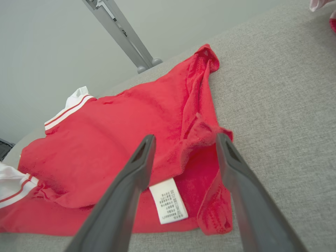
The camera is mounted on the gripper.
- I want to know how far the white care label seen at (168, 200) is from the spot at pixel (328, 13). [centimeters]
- 29.3 cm
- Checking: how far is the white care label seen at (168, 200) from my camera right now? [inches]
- 5.7 in
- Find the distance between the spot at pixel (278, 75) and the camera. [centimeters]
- 18.1 cm
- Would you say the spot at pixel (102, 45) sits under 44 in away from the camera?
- Yes
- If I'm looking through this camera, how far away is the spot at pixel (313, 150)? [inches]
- 5.0 in
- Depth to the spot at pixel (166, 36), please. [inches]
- 23.6 in
